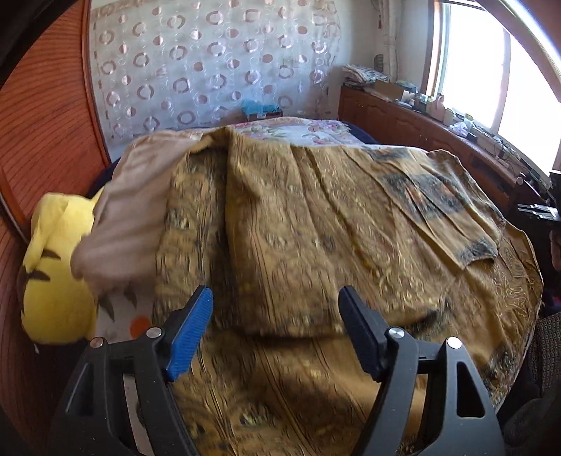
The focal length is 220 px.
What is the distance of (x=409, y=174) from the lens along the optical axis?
0.278m

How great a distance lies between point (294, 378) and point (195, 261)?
102 mm

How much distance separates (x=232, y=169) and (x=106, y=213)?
134 mm

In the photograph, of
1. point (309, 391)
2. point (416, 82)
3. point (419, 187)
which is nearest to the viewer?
point (309, 391)

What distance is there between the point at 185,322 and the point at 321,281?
0.109 m

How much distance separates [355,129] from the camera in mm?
1277

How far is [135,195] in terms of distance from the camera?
17.4 centimetres

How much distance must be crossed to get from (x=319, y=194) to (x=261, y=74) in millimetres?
1893

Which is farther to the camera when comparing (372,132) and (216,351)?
(372,132)

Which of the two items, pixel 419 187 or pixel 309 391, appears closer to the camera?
pixel 309 391

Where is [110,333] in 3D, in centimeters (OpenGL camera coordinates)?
(-13.4, -7.9, -12.5)

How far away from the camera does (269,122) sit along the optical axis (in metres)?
1.221

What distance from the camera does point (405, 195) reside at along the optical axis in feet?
0.795

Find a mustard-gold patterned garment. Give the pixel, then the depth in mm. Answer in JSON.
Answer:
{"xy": [316, 228], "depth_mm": 202}

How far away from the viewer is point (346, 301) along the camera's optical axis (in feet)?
0.327

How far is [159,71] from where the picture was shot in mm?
1177

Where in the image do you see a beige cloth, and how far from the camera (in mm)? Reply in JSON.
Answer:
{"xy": [133, 210], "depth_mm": 161}

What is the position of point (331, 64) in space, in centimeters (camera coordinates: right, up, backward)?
(54.2, 165.5, -154.7)

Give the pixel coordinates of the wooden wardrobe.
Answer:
(42, 123)

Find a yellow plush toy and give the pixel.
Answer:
(53,274)

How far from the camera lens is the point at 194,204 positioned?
0.170m
